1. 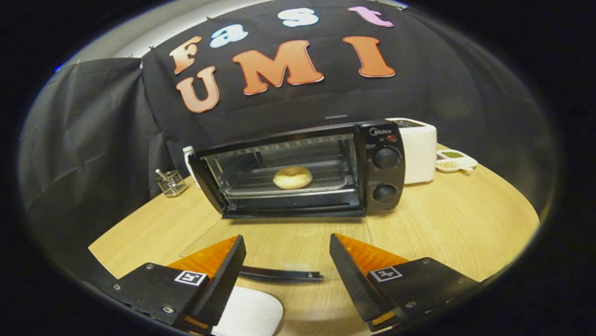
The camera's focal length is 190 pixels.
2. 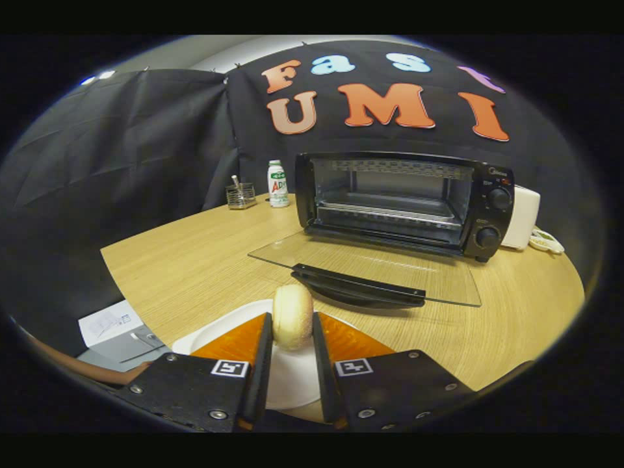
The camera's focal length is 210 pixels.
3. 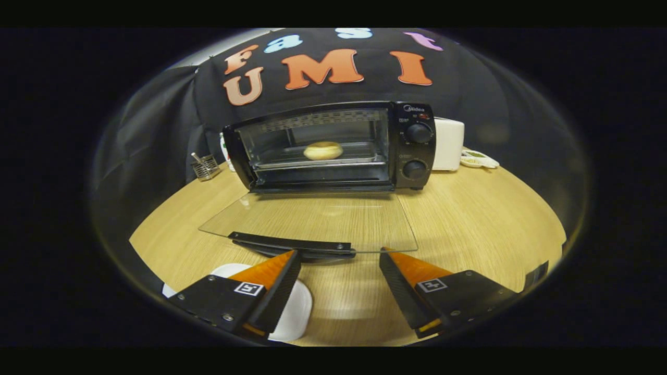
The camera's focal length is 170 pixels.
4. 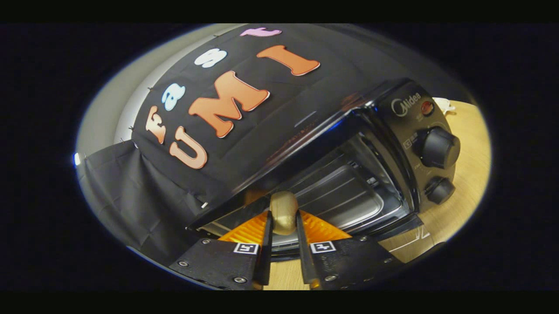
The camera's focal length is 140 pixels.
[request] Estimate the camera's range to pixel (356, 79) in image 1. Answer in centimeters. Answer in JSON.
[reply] {"answer_cm": 71.1}
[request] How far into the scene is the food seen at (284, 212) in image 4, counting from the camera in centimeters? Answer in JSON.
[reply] {"answer_cm": 13.3}
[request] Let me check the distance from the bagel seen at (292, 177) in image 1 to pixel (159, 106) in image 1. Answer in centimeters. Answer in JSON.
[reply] {"answer_cm": 135.7}
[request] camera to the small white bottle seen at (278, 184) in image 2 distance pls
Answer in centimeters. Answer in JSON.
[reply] {"answer_cm": 73.4}
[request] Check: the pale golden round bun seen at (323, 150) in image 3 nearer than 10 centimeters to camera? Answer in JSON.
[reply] {"answer": false}
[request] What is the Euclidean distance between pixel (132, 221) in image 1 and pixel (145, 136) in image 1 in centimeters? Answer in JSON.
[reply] {"answer_cm": 89.4}
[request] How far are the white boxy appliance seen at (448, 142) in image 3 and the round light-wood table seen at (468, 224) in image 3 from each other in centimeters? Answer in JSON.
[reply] {"answer_cm": 19.4}
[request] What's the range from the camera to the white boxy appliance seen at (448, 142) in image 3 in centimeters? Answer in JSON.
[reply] {"answer_cm": 28.0}
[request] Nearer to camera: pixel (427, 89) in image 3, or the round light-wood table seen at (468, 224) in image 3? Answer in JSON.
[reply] {"answer": "round light-wood table seen at (468, 224) in image 3"}
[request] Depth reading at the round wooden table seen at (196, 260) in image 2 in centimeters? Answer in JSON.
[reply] {"answer_cm": 38.7}
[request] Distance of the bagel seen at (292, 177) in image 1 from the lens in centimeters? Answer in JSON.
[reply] {"answer_cm": 32.4}
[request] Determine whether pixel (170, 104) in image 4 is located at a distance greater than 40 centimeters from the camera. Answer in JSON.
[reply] {"answer": true}
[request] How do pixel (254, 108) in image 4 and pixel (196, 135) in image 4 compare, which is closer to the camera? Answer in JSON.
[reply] {"answer": "pixel (254, 108) in image 4"}
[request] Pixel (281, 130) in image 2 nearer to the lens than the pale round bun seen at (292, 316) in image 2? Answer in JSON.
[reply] {"answer": false}
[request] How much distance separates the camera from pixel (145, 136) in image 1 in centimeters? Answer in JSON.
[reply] {"answer_cm": 103.1}
